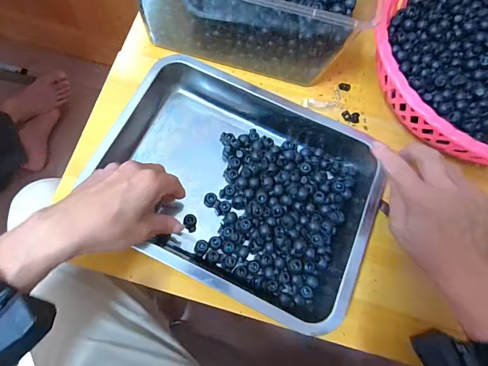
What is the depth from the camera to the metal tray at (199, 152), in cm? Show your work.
Edge pixels: (110, 129), (363, 259)
Physical size across the line of sight ~ 34.6 cm
Size in the image = sqrt((363 - 110)**2 + (259 - 129)**2) = 284 px
Focal length ~ 340 px
Distance from the camera = focal length * physical size / size in the image = 340 * 34.6 / 284 = 41.4 cm
